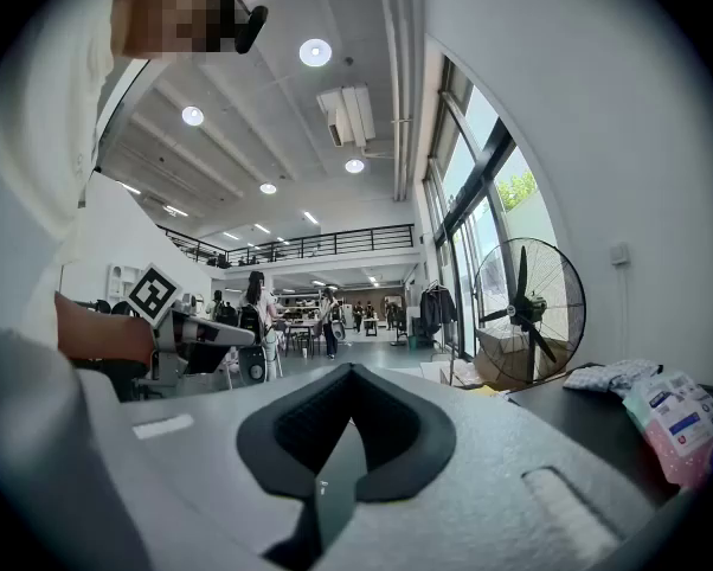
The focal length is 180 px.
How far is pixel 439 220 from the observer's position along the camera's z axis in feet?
12.129

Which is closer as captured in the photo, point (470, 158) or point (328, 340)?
point (470, 158)

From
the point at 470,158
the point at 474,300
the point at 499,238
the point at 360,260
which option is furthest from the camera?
the point at 360,260

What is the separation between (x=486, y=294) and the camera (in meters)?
2.094

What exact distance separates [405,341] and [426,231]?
3017mm

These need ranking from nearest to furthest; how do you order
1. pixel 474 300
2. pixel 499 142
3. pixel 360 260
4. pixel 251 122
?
pixel 499 142
pixel 474 300
pixel 251 122
pixel 360 260

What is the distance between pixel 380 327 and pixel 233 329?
5.460 m

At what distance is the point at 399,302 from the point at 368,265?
150.4 centimetres

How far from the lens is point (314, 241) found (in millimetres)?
5547

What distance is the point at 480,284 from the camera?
2.232 m

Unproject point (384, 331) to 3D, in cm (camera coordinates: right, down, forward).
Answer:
(84.4, 138.6, 534.4)

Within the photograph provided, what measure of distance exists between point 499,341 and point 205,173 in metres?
7.160

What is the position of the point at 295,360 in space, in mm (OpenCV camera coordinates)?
(-1308, 1636, 3622)

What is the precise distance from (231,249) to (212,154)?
3.584 metres

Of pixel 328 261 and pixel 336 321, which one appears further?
pixel 328 261

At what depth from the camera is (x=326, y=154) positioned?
13.155ft

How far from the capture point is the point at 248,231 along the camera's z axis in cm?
573.4

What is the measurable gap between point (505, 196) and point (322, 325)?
378.7 centimetres

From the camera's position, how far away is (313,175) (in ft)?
15.807

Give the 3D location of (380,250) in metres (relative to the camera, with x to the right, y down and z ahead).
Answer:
(0.704, -1.009, 5.097)

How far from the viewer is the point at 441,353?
127.88 inches

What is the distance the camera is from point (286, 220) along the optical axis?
5406 millimetres
